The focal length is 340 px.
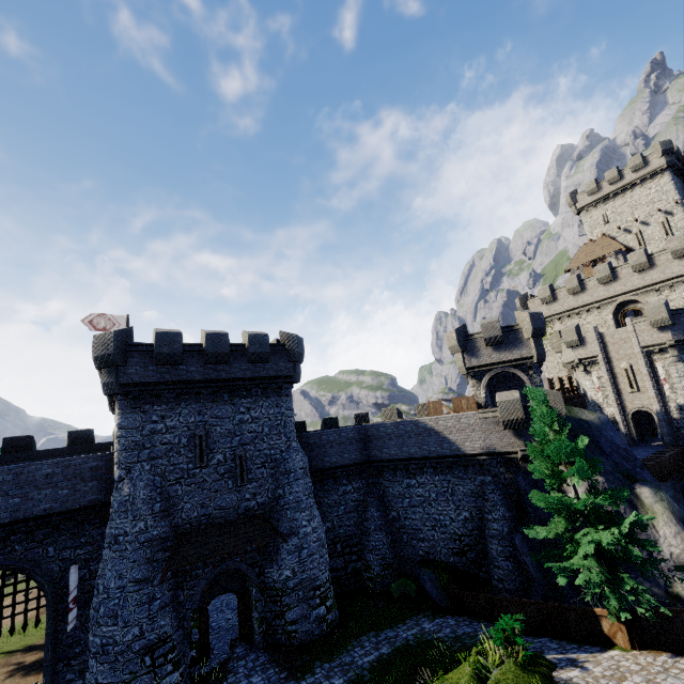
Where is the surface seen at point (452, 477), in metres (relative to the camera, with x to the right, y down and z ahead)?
(7.39, 9.03, 22.84)

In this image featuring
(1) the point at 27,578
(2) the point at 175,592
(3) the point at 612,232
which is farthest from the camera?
(3) the point at 612,232

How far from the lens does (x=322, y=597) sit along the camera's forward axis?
19469 mm

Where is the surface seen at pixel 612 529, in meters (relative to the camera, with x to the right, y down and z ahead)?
(11.18, 7.74, 14.12)

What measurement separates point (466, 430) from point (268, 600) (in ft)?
50.0

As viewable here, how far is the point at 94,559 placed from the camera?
1811 centimetres

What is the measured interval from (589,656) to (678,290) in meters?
33.1

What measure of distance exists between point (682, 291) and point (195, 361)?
41541mm

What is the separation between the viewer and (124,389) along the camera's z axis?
17594 mm

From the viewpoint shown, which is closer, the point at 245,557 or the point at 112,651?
the point at 112,651

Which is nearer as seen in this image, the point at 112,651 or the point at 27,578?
the point at 112,651

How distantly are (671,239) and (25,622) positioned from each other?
178 feet

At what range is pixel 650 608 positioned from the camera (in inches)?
485

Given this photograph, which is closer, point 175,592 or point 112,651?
point 112,651

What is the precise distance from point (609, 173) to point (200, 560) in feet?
200

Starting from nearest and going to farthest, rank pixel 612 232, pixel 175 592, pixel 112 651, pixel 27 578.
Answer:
pixel 112 651 → pixel 175 592 → pixel 27 578 → pixel 612 232

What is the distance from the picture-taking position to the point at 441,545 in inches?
890

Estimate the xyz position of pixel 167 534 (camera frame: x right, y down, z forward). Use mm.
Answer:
(-8742, 9651, 17109)

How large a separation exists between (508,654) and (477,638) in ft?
18.0

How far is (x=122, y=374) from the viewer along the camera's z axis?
1766cm

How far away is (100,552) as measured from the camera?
18.3 metres

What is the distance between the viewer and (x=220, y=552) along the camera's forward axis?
1755cm

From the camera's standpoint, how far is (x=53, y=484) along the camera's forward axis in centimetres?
1766
